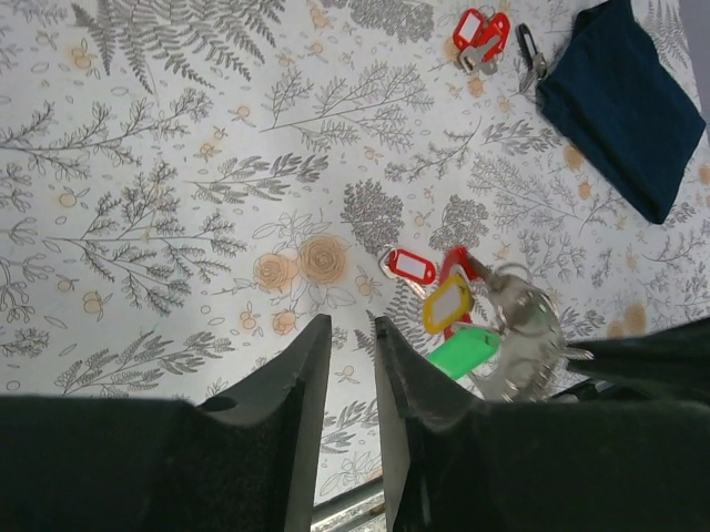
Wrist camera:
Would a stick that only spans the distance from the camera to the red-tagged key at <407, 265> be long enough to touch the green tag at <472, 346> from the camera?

yes

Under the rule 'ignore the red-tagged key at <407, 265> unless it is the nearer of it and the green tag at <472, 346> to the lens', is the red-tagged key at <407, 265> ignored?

yes

